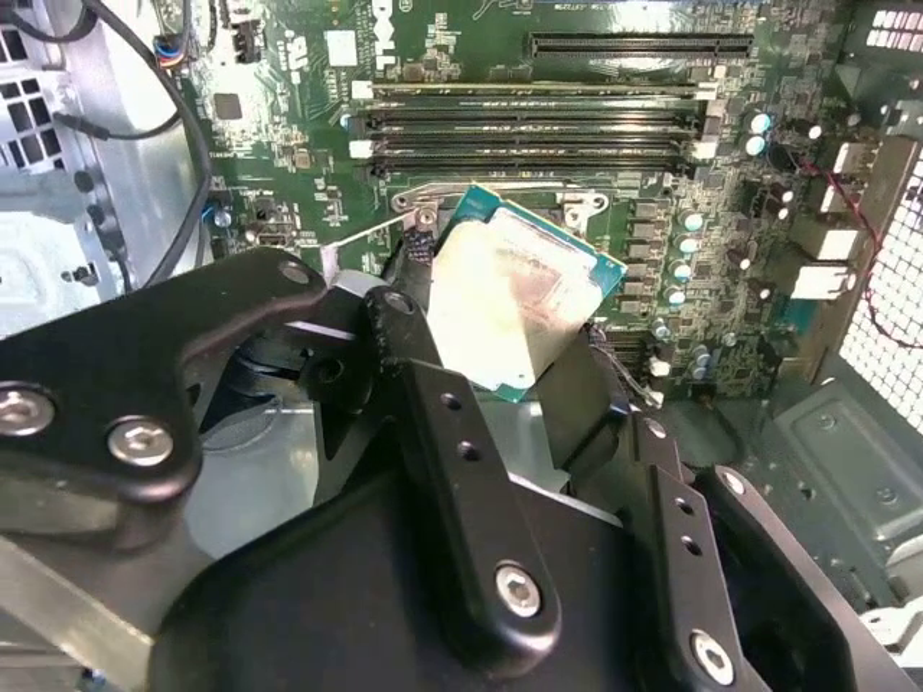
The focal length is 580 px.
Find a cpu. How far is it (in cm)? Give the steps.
Location: (518, 306)
Edge pixels: (433, 258), (573, 336)
Span in the image = sqrt((573 - 433)**2 + (336 - 258)**2) = 160 px
Actual span ~ 4.2 cm
Distance from the camera = focal length * actual span / span in the image = 580 * 4.2 / 160 = 15.2 cm
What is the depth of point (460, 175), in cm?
26.5
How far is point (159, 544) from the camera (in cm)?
6.0
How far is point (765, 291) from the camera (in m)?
0.285
